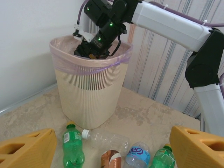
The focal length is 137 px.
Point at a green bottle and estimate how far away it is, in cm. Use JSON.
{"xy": [72, 147], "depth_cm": 40.7}
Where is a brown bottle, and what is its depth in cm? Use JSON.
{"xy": [110, 159], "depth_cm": 38.3}
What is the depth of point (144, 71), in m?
0.788
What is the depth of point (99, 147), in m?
0.455
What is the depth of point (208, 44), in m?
0.290
